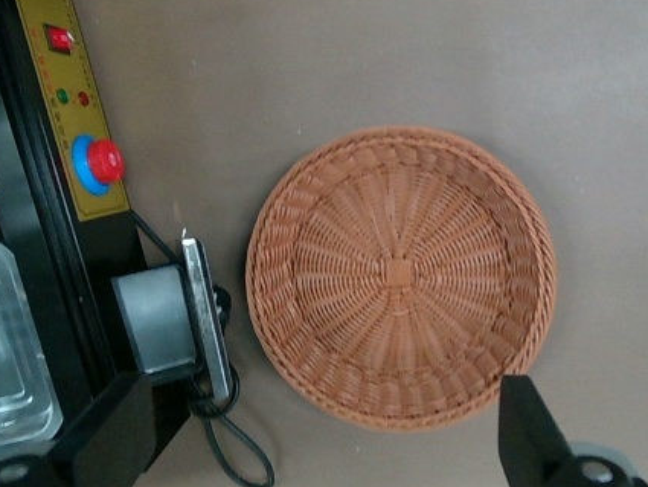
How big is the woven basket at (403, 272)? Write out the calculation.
Physical size ≈ 28.7 cm
Opposite edges: (247, 278), (554, 278)
Apparent size = 554 - 247 = 307 px
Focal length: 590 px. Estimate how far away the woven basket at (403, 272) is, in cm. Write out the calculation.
Depth = focal length · physical size / apparent size = 590 · 28.7 / 307 = 55.2 cm
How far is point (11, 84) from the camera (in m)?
0.493
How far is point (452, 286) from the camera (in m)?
0.593
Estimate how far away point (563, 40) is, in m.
0.583
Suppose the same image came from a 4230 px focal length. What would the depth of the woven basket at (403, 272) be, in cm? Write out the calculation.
Depth = focal length · physical size / apparent size = 4230 · 28.7 / 307 = 395.4 cm
